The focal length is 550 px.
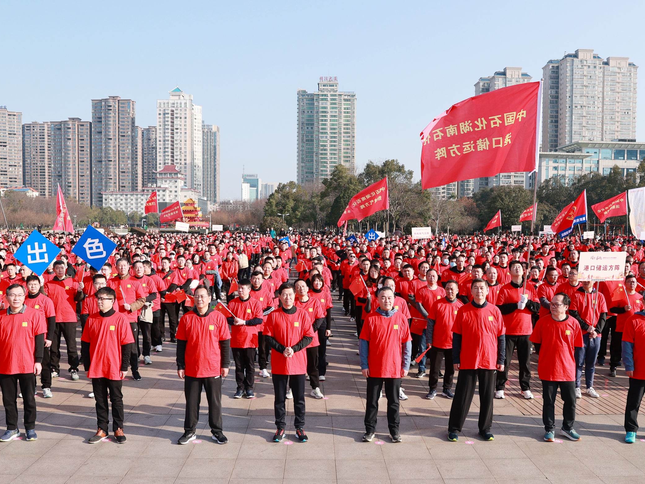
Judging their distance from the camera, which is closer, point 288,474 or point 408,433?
point 288,474

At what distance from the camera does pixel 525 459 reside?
526cm

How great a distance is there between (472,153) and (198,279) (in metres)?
5.59

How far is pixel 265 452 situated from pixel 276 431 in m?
0.32

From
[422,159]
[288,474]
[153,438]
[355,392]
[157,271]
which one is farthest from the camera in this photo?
[157,271]

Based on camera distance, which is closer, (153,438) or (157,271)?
(153,438)

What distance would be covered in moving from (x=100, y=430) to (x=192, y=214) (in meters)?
34.9

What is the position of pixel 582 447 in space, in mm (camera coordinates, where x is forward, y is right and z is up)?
(5548, 2608, -2057)

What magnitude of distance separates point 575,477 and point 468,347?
151 cm

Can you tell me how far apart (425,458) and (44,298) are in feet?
16.1

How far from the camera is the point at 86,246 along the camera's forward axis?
28.4 feet

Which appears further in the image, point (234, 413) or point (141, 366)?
point (141, 366)

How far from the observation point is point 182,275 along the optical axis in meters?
10.7

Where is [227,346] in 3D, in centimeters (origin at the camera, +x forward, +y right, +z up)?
(576, -98, -108)

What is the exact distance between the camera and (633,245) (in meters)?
21.8

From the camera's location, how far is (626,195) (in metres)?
20.6

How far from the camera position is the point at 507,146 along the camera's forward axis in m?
7.88

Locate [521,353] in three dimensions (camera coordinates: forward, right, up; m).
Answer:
(7.15, 2.57, -1.44)

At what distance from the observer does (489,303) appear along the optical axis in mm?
5994

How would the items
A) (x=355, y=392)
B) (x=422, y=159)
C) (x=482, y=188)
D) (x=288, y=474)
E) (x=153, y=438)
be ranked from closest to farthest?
(x=288, y=474)
(x=153, y=438)
(x=355, y=392)
(x=422, y=159)
(x=482, y=188)

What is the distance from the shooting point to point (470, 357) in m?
5.75

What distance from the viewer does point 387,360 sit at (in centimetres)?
567

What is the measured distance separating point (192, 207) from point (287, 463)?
3769cm
